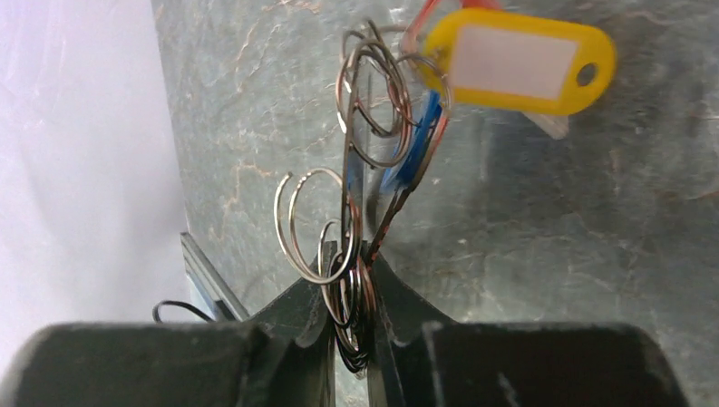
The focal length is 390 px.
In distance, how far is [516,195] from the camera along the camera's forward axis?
5.01 inches

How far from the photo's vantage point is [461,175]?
0.144 metres

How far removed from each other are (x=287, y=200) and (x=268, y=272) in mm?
97

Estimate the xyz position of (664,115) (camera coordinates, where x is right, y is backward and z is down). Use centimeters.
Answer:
(7.1, -9.1, -2.1)

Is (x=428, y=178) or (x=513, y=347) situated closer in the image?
(x=513, y=347)

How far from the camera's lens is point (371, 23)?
0.159m

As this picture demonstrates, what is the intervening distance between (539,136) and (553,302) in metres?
0.053

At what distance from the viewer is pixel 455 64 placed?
9.8 centimetres

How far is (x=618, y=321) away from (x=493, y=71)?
0.254 ft

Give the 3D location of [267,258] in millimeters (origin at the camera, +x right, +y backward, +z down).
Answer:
(-81, -339, 48)

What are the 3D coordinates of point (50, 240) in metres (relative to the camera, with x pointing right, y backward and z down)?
(-0.459, -0.569, 0.055)

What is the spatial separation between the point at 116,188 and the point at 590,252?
66.2 centimetres

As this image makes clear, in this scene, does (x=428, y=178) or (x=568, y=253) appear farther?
(x=428, y=178)

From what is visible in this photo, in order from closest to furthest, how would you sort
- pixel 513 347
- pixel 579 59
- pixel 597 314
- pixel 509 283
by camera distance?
pixel 513 347
pixel 579 59
pixel 597 314
pixel 509 283

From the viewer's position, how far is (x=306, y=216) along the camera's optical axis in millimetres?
258

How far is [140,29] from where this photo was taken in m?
0.553

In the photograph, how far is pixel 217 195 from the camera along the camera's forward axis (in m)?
0.431

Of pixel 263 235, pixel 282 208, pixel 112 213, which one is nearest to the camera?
pixel 282 208

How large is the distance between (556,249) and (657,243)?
0.027 meters

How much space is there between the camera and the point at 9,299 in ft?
1.840

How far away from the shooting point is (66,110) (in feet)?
1.755

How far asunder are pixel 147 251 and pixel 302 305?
67.0 centimetres

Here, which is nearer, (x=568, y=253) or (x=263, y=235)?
(x=568, y=253)
